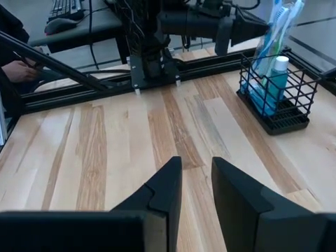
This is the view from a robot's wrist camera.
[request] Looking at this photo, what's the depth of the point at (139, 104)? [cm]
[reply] 55.5 cm
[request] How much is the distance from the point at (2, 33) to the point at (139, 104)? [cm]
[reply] 31.4 cm
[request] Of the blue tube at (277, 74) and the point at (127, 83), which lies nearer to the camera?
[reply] The blue tube at (277, 74)
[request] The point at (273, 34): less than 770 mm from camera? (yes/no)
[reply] Yes
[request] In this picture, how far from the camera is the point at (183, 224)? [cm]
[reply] 31.1 cm
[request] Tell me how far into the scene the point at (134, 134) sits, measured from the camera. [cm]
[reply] 47.1 cm
